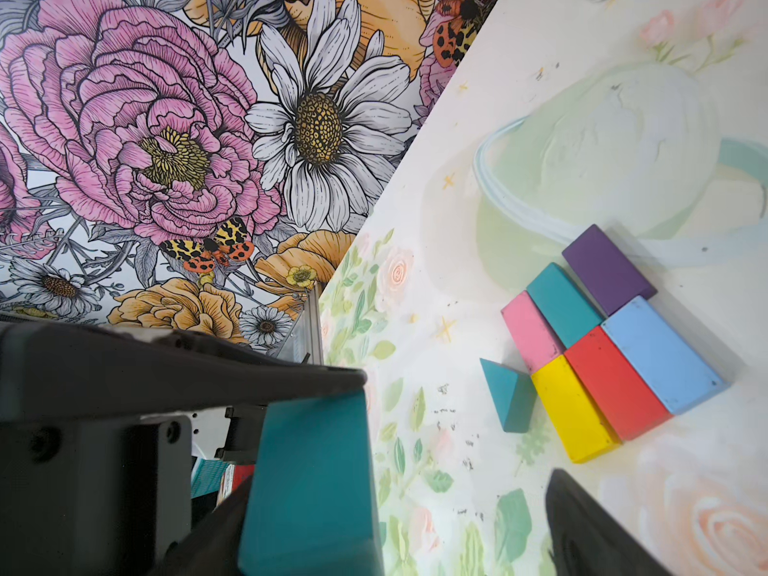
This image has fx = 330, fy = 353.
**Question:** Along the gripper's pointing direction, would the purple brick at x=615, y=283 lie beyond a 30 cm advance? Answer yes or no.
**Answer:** no

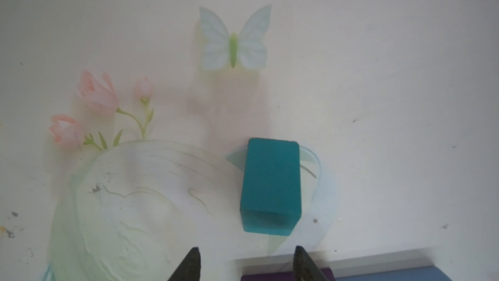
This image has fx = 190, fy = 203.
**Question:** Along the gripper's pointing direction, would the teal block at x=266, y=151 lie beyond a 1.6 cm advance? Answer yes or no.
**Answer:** yes

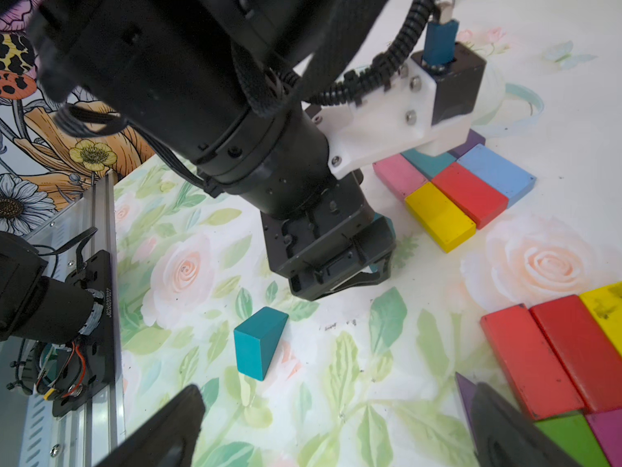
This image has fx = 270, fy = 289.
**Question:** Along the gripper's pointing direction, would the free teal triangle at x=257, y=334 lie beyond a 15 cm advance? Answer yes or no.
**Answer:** no

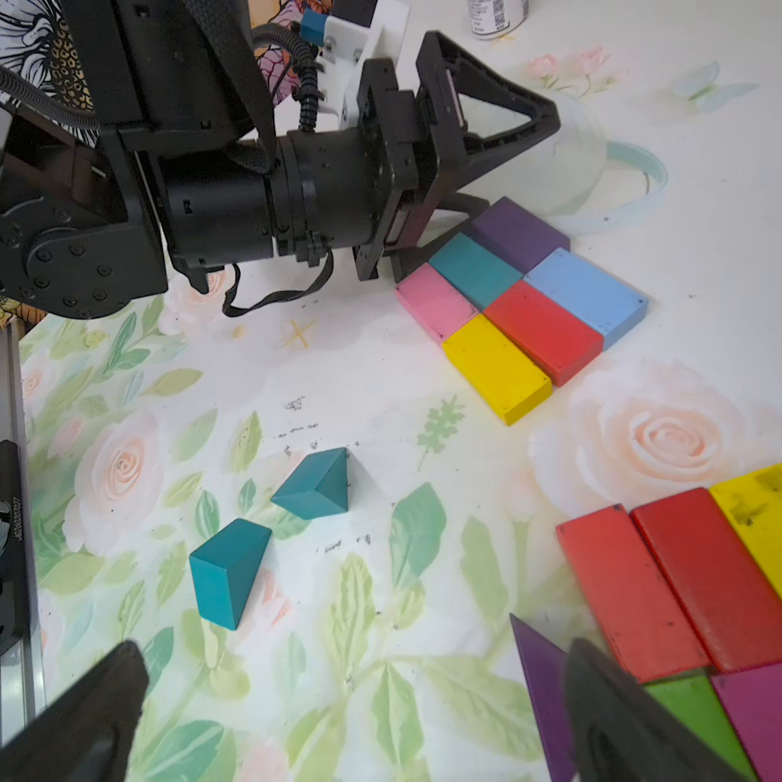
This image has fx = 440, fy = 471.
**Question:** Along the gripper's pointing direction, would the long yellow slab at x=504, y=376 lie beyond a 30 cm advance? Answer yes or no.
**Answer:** no

